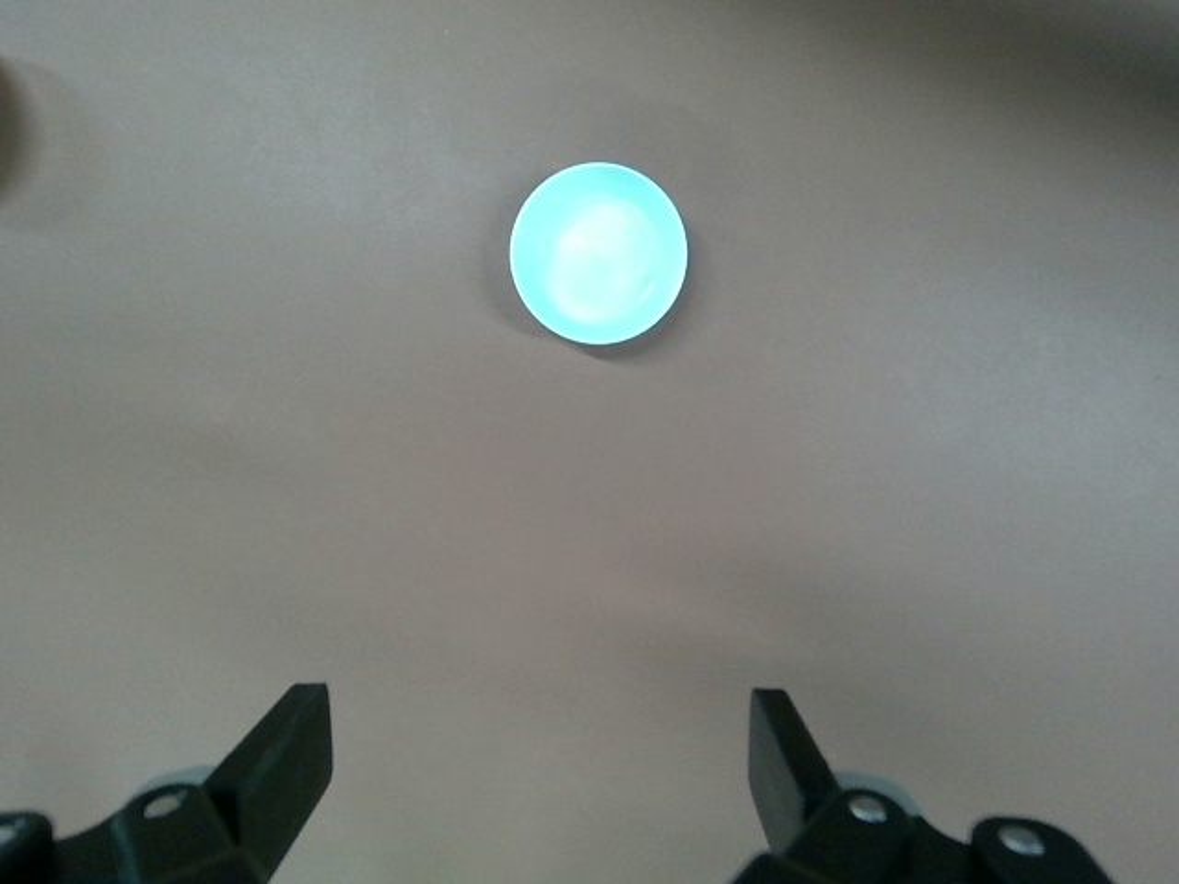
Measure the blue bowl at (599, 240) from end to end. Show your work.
Physical size ≈ 12.3 cm
Edges: (598, 162), (598, 343)
Apparent size = 343 - 162 = 181 px
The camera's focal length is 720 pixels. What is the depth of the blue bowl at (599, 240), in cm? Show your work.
Distance from the camera = focal length * physical size / apparent size = 720 * 12.3 / 181 = 48.9 cm
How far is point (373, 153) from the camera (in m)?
0.517
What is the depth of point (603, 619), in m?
0.568
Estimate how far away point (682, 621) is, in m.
0.568
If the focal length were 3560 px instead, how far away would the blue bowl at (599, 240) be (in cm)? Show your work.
Distance from the camera = focal length * physical size / apparent size = 3560 * 12.3 / 181 = 241.9 cm
